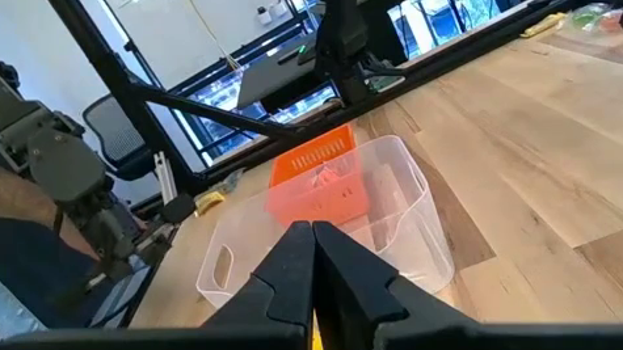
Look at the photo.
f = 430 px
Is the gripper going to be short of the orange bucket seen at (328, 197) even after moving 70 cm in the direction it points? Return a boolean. False
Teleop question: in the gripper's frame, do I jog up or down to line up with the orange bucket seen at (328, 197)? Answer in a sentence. To aim directly at the orange bucket seen at (328, 197), the end effector must shift, in its own frame, down.
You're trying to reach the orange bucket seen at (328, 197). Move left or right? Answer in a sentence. For alignment with the orange bucket seen at (328, 197), the direction of travel is right.
